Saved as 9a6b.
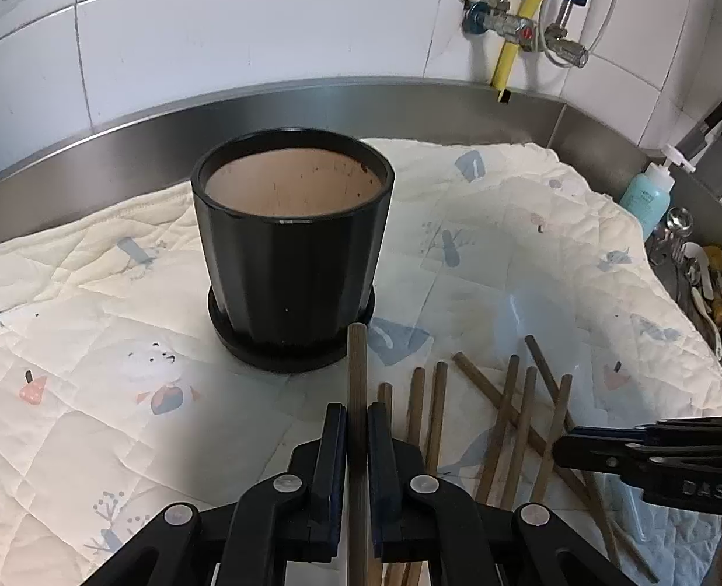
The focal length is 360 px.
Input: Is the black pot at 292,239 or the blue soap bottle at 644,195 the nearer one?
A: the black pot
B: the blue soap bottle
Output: A
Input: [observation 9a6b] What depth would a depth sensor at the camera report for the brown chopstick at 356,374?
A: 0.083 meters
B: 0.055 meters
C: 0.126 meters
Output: C
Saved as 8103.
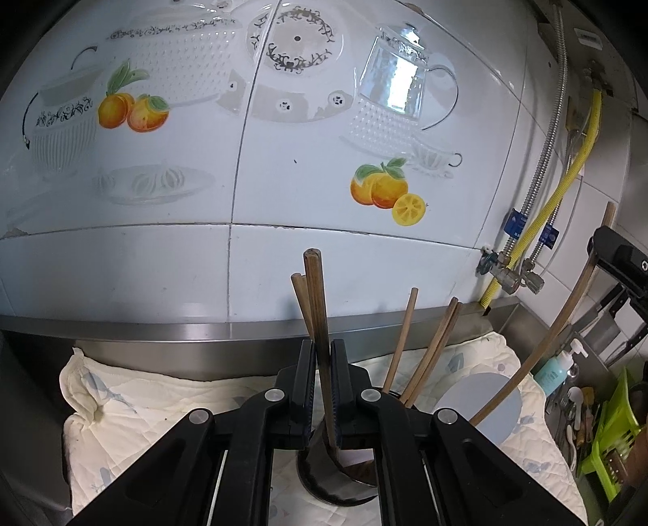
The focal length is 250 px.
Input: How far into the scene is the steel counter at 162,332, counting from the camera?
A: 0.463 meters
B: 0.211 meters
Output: B
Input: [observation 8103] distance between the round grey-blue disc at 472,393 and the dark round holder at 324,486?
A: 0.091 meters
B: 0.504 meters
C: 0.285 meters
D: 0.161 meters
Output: D
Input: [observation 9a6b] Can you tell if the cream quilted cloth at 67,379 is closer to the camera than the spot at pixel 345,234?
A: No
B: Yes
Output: A
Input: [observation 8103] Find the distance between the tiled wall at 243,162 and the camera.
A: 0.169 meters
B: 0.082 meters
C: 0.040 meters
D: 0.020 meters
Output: A
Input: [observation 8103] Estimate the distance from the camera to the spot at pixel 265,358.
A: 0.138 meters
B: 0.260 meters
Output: B
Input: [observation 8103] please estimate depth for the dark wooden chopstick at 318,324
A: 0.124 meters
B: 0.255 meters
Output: A
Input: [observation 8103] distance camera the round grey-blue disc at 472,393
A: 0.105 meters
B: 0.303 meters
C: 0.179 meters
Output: C
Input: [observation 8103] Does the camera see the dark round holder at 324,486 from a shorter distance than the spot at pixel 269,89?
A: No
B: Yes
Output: A
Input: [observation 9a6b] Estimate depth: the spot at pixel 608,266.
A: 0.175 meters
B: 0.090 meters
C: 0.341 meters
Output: C
